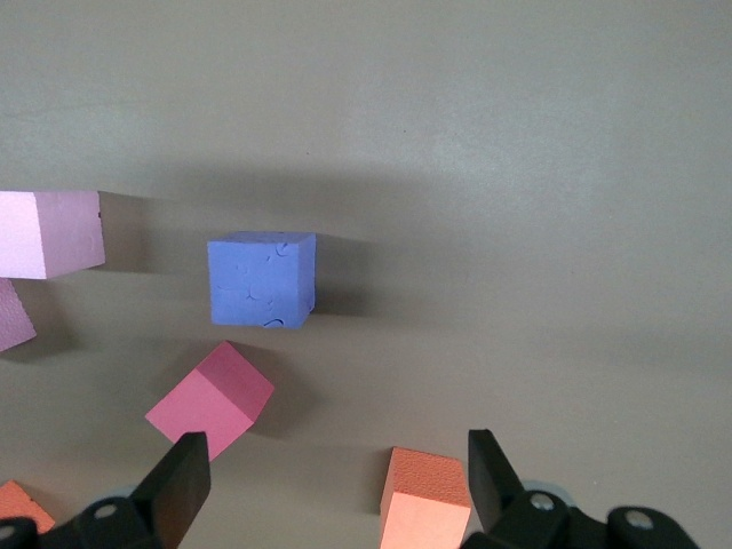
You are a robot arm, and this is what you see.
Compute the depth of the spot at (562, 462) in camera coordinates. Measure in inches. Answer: about 14.9 inches
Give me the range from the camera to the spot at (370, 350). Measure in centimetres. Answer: about 36.7 centimetres
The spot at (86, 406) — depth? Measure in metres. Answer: about 0.395 metres
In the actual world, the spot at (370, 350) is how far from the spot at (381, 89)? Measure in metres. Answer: about 0.203 metres
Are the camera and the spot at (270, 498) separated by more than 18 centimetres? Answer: yes
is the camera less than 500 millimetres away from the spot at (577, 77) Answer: yes
